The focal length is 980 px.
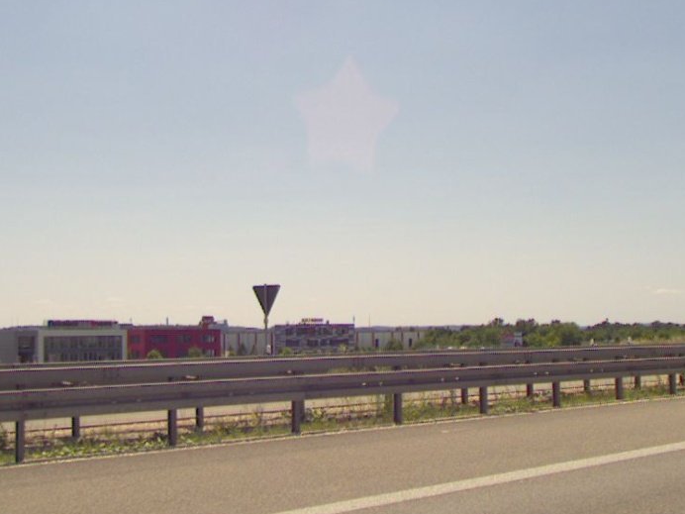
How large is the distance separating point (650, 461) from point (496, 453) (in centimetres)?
152

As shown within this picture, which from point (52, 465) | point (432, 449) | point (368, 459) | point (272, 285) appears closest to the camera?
point (52, 465)

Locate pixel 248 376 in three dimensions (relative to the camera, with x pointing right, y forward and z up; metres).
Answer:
(-1.45, 15.02, -1.78)

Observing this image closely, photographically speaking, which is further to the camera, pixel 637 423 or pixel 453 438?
pixel 637 423

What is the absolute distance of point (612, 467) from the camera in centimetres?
961

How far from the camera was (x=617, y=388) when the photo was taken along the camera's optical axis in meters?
20.2

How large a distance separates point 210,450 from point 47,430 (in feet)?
11.3

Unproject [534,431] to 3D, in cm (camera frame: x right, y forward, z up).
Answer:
(238, 1240, -210)

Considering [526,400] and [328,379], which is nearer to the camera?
[328,379]

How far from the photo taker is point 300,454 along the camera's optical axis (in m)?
10.3

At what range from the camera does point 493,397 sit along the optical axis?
18.6 meters

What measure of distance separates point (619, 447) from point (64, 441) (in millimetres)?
6684

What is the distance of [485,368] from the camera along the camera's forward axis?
15.4 meters

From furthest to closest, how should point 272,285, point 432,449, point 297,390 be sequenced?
point 272,285
point 297,390
point 432,449

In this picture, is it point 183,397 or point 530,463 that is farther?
point 183,397

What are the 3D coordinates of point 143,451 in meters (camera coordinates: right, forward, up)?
(-2.16, 10.42, -2.02)

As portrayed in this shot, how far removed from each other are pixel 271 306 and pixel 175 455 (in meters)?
22.8

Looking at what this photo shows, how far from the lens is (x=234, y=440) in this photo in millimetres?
11441

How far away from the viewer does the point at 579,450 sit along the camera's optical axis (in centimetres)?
1078

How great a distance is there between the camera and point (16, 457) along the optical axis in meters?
10.5

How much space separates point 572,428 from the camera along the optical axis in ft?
42.2

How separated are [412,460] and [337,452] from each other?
91 centimetres

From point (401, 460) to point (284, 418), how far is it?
16.5 feet
